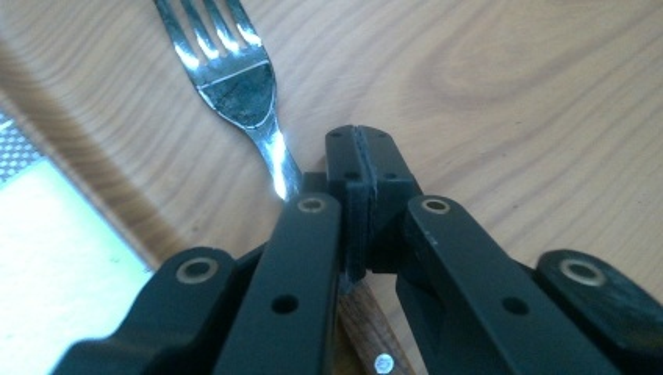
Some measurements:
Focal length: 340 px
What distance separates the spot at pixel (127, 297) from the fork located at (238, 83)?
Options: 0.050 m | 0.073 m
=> 0.073 m
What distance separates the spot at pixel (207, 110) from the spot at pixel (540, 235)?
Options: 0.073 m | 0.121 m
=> 0.121 m
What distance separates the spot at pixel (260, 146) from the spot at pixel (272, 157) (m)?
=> 0.005 m
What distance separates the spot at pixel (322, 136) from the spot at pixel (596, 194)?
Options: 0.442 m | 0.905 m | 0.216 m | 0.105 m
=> 0.105 m
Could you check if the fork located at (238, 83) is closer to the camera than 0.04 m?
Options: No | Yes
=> No
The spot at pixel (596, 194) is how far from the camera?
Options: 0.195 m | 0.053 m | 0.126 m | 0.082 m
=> 0.126 m
